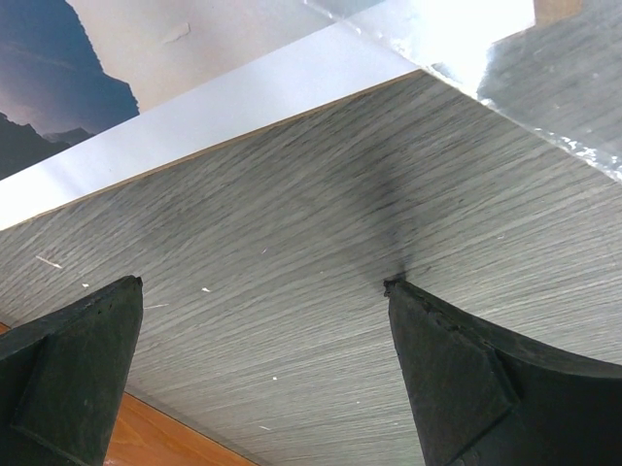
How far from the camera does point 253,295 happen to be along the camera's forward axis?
0.17m

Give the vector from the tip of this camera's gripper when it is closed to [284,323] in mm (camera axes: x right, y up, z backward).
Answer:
(5, -20, -29)

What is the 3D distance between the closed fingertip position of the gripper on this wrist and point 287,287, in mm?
14

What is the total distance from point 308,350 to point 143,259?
0.275 ft

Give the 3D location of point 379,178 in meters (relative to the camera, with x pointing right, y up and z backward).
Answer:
(0.019, 0.015, -0.121)

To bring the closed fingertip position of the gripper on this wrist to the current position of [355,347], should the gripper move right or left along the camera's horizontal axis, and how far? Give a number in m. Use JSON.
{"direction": "right", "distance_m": 0.035}

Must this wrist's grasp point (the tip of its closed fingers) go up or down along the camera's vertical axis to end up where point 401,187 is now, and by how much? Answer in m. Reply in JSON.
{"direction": "up", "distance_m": 0.032}

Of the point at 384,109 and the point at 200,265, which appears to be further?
the point at 200,265

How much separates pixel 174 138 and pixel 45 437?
79mm

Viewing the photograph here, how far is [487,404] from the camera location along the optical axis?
86 millimetres

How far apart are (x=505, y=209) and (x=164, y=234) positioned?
11.0cm

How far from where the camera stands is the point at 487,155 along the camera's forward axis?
113mm

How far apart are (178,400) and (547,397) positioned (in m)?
0.23

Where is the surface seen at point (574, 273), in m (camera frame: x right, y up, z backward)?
(0.083, -0.013, -0.140)

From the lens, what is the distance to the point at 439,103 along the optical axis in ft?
0.34

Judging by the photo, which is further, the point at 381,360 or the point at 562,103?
the point at 381,360

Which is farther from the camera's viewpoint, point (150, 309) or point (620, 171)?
point (150, 309)

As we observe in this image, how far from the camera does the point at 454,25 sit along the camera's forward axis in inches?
3.52

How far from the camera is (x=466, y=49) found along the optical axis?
94mm

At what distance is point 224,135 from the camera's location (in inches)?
4.48

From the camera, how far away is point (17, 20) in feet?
0.31

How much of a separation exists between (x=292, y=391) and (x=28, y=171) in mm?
162

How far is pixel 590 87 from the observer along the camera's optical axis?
0.10 metres

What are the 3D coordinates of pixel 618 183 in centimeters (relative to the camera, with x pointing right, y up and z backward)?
(7.9, 1.3, -11.5)

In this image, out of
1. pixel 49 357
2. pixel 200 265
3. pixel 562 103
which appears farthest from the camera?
pixel 200 265

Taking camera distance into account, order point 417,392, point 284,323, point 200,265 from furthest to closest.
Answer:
point 284,323 → point 200,265 → point 417,392
